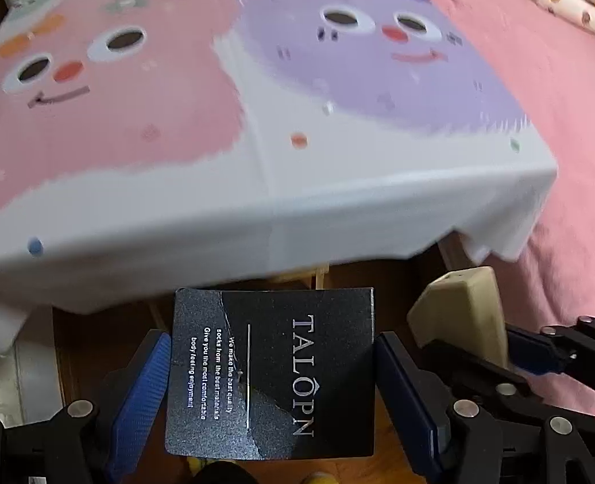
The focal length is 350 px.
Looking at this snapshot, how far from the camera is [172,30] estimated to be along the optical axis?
0.316 m

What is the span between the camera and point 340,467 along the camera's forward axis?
731 mm

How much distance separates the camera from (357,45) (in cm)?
33.5

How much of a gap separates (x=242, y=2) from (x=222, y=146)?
0.241 meters

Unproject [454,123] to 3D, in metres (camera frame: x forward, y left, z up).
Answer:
(0.305, -0.153, 0.114)

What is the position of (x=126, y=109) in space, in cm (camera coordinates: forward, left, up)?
(26.0, 14.3, 11.4)

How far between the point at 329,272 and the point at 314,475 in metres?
0.527

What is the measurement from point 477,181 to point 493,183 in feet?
0.094

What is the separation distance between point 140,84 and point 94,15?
196mm

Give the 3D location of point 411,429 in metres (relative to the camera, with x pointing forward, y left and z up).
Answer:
(0.075, -0.029, -0.045)

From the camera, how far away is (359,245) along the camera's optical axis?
0.367 metres

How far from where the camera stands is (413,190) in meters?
0.290

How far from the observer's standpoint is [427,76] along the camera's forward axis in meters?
0.331

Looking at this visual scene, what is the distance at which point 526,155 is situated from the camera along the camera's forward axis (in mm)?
309

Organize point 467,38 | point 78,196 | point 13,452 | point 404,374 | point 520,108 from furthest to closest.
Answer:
point 467,38 > point 520,108 > point 78,196 > point 404,374 > point 13,452

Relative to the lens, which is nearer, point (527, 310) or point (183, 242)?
point (183, 242)

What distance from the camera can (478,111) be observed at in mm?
322

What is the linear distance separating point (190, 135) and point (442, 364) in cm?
22.9

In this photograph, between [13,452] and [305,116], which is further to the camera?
[305,116]

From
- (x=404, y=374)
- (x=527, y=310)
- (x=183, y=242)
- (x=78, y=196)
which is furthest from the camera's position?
(x=527, y=310)

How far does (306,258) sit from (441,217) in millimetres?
152

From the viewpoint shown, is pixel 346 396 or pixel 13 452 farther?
pixel 346 396

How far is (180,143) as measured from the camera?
0.250 metres
